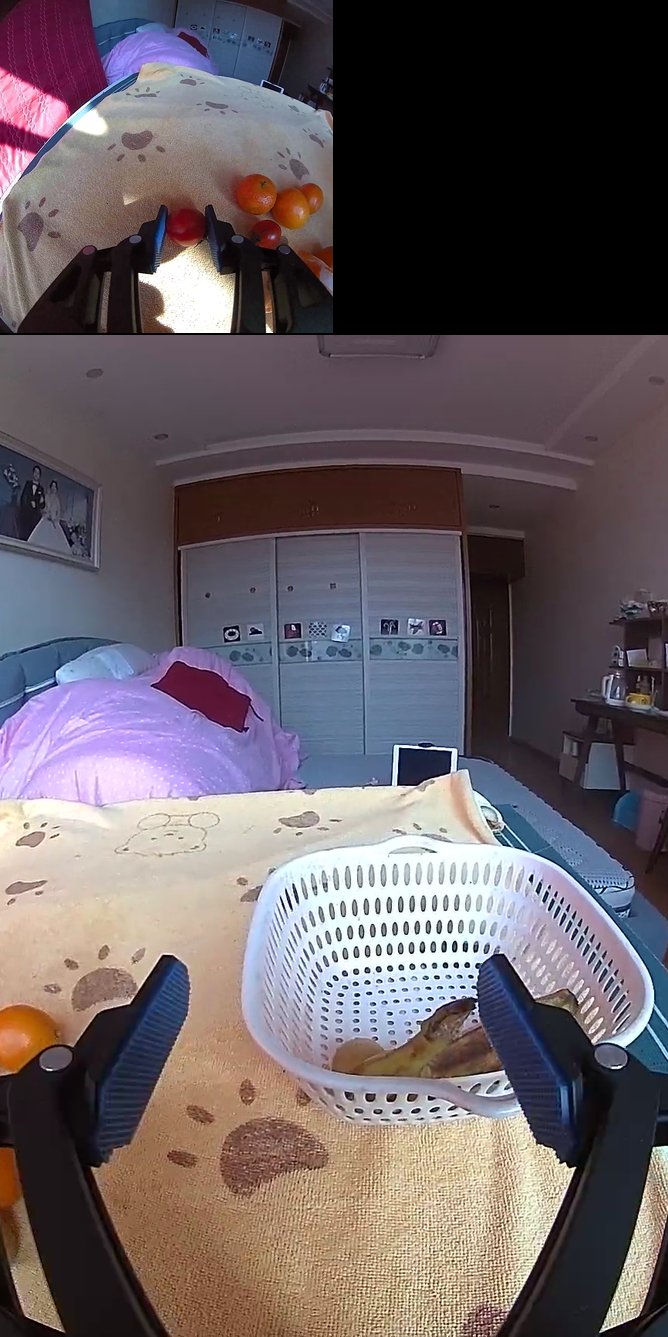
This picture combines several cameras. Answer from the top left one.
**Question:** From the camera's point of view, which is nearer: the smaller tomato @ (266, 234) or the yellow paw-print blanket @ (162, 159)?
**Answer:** The smaller tomato.

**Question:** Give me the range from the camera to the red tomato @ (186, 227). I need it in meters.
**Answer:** 0.100 m.

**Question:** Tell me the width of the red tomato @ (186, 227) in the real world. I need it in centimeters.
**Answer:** 2.7 cm.

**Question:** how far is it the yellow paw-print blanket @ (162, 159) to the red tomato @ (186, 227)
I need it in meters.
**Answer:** 0.097 m.

